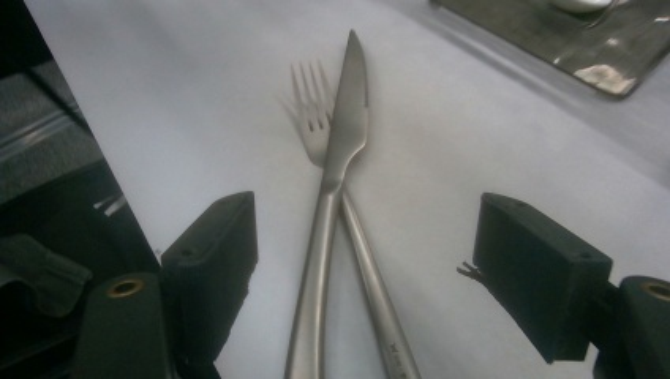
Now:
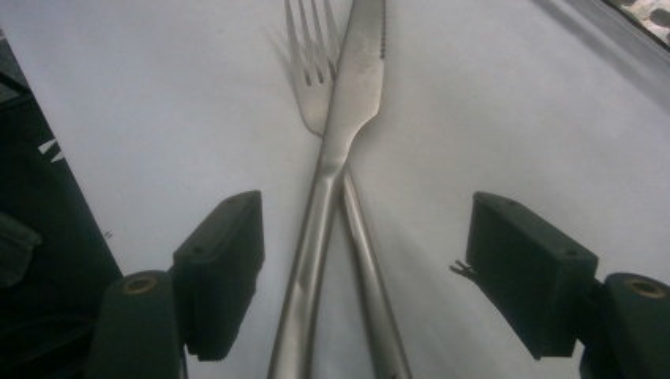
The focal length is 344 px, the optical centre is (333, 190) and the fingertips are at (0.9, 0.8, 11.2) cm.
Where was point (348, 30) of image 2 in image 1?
[339, 89]
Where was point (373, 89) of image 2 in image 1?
[361, 127]
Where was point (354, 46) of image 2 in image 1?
[345, 99]
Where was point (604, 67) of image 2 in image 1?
[542, 101]
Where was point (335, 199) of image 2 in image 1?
[336, 212]
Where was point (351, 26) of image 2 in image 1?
[342, 85]
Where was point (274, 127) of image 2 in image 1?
[285, 163]
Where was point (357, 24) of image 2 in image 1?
[346, 84]
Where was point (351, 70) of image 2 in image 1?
[344, 115]
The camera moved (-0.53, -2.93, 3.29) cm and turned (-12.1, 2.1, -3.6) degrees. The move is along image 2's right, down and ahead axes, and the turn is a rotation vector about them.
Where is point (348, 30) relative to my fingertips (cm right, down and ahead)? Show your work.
Same point in image 1: (339, 89)
Lens distortion: small
Corrected for the turn = (339, 89) rotated by (12.1, -2.1, 3.6) degrees = (336, 4)
Parallax in y = 4 − 30 = -26 px
Pixels from centre = 4 − 190 = -186 px
Depth = (focal length × move down − pixels from centre × move ahead) / parallax = (344 × (-2.93) − (-186) × 3.29) / (-26) = (-1007.92 − (-611.94)) / (-26) = -395.98 / (-26) = 15.2 cm
Right of the camera = (x − centre x) × depth / focal length = (348 − 333) × 15.2 / 344 = 0.7 cm
Down from the camera = (y − centre y) × depth / focal length = (30 − 190) × 15.2 / 344 = -7.1 cm
Offset = (right, down, depth) − fingertips = (0.7, -7.1, 15.2) − (0.9, 0.8, 11.2) = (-0.2, -7.9, 4.0) cm
If I closed now, would that point be between the fingertips? no
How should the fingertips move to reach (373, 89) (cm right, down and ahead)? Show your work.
Same point in image 1: (361, 127)
Lens distortion: small
Corrected for the turn = (361, 127) rotated by (12.1, -2.1, 3.6) degrees = (356, 50)
Parallax in y = 50 − 89 = -39 px
Pixels from centre = 50 − 190 = -140 px
Depth = (focal length × move down − pixels from centre × move ahead) / parallax = (344 × (-2.93) − (-140) × 3.29) / (-39) = (-1007.92 − (-460.6)) / (-39) = -547.32 / (-39) = 14.0 cm
Right of the camera = (x − centre x) × depth / focal length = (373 − 333) × 14.0 / 344 = 1.6 cm
Down from the camera = (y − centre y) × depth / focal length = (89 − 190) × 14.0 / 344 = -4.1 cm
Offset = (right, down, depth) − fingertips = (1.6, -4.1, 14.0) − (0.9, 0.8, 11.2) = (0.7, -4.9, 2.8) cm
If I closed now, would that point be between the fingertips? no
